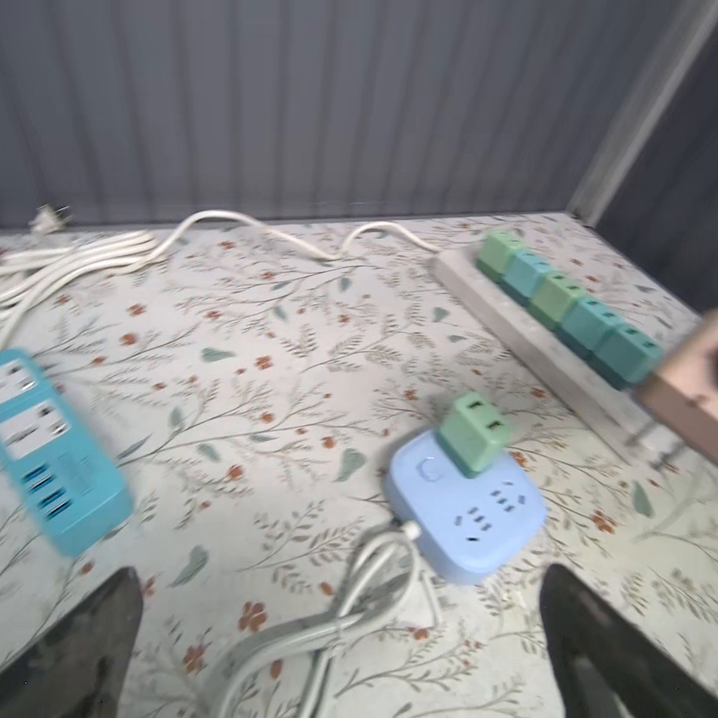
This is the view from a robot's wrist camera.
Prompt: If the gripper needs to reach the teal power strip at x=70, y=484, does it go right or left from the camera's viewpoint?
Response: left

Prompt: Suppose the image is mirrored so that its top and bottom trade places. Is the teal power strip then on the left or right side?
Response: left

